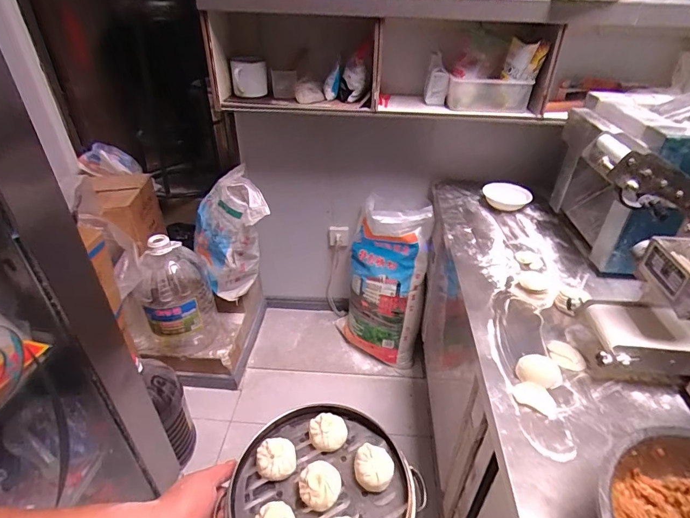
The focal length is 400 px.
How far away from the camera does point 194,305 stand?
1.534m

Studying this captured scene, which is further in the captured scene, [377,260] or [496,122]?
[377,260]

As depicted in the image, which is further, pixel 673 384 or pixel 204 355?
pixel 204 355

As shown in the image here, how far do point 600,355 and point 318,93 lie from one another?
1164 mm

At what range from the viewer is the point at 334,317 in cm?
215.3

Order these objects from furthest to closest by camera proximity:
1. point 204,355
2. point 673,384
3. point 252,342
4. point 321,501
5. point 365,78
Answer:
point 252,342 > point 204,355 > point 365,78 > point 673,384 > point 321,501

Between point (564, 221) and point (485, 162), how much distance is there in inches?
14.47

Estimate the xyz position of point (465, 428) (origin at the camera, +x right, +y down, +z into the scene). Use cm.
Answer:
(30.9, 43.5, 102.6)

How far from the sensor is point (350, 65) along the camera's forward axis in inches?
50.84

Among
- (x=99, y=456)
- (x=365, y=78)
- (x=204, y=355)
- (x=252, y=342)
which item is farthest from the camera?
(x=252, y=342)

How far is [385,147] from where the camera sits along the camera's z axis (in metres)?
1.490

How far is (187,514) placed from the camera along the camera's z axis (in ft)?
1.265

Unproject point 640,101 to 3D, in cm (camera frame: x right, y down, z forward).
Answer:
(86.0, -46.0, 116.5)

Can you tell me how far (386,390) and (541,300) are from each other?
0.956 meters

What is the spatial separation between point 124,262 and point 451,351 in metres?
1.367

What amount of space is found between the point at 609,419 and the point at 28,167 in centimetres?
116.0

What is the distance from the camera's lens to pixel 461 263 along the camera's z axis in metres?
1.193

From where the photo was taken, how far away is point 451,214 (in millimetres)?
1434

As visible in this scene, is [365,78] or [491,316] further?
[365,78]

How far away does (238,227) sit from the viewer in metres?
1.498

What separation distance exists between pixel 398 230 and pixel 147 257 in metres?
0.940

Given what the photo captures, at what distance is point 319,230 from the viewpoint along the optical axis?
1875mm

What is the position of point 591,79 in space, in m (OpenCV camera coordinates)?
(0.838, -0.610, 1.363)
